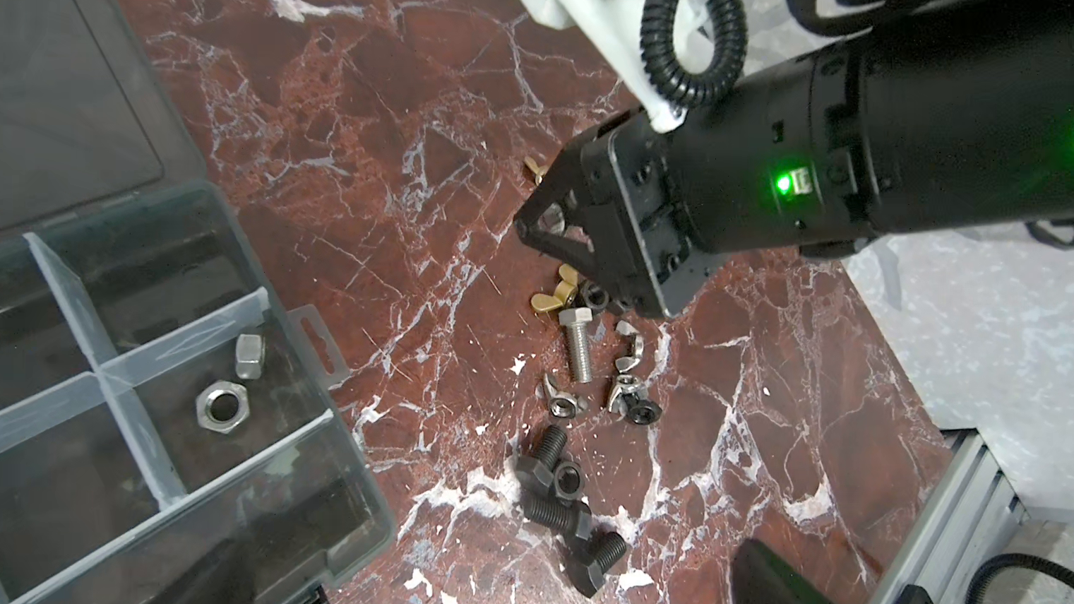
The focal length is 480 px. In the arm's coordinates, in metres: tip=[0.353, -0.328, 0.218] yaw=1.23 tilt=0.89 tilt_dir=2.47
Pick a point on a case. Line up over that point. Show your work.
Case: pixel (349, 520)
Spot straight below the gripper: (359, 520)
Offset right in the picture ≈ -0.005 m
Offset up in the picture ≈ 0.000 m
Picture right, in the arm's axes = (cos(yaw), sin(yaw)) = (cos(1.23), sin(1.23)) = (0.334, 0.942)
Picture up, in the arm's axes = (-sin(yaw), cos(yaw)) = (-0.942, 0.334)
Move = offset right · picture right + offset up · picture up = -0.005 · (0.334, 0.942) + 0.000 · (-0.942, 0.334) = (-0.002, -0.005) m
Target = tip + move = (0.353, -0.328) + (-0.002, -0.005) = (0.351, -0.333) m
Distance to move = √((-0.002)² + (-0.005)²) = 0.005 m
Already lined up (within 0.02 m)? 0.005 < 0.02, so yes
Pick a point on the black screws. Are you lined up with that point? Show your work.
Black screws: pixel (554, 499)
Spot straight below the gripper: (359, 520)
Offset right in the picture ≈ 0.121 m
Offset up in the picture ≈ 0.009 m
Picture right, in the arm's axes = (cos(yaw), sin(yaw)) = (cos(1.23), sin(1.23)) = (0.334, 0.942)
Picture up, in the arm's axes = (-sin(yaw), cos(yaw)) = (-0.942, 0.334)
Move = offset right · picture right + offset up · picture up = 0.121 · (0.334, 0.942) + 0.009 · (-0.942, 0.334) = (0.032, 0.117) m
Target = tip + move = (0.353, -0.328) + (0.032, 0.117) = (0.385, -0.211) m
Distance to move = √(0.032² + 0.117²) = 0.121 m
Lined up (within 0.02 m)? 0.121 ≥ 0.02, so no
